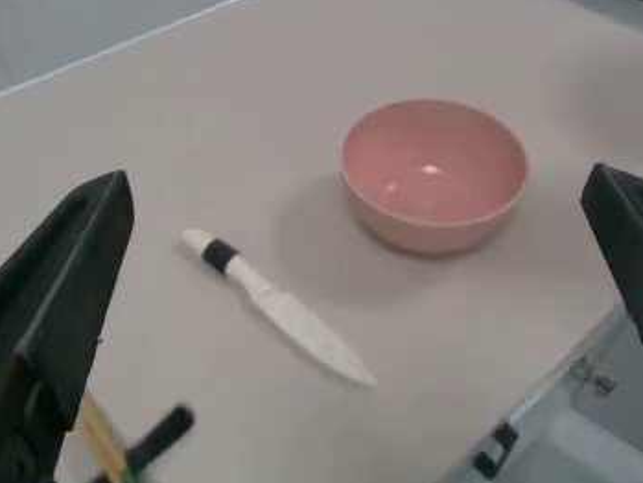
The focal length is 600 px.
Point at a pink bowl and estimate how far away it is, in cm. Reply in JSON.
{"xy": [435, 161], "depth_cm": 54.4}
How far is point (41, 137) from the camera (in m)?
0.62
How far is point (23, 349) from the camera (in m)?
0.08
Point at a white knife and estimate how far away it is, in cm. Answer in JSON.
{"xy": [279, 306], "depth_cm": 45.7}
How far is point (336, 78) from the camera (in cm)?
70.4
